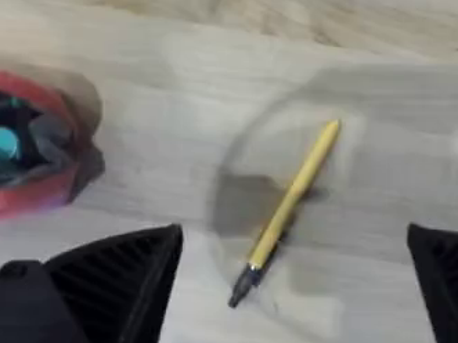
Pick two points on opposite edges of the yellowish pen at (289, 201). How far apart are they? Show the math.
Actual size ~ 14.8 cm
Endpoints: (232, 307), (334, 120)
Size in pixels = sqrt((334 - 232)**2 + (307 - 120)**2) = 213 px
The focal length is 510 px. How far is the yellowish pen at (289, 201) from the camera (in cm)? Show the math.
Depth = focal length * actual size / size in pixels = 510 * 14.8 / 213 = 35.4 cm
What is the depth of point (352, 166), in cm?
34.4
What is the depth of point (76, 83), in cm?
34.0
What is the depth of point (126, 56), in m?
0.337
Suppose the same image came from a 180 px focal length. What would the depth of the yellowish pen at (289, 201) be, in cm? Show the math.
Depth = focal length * actual size / size in pixels = 180 * 14.8 / 213 = 12.5 cm
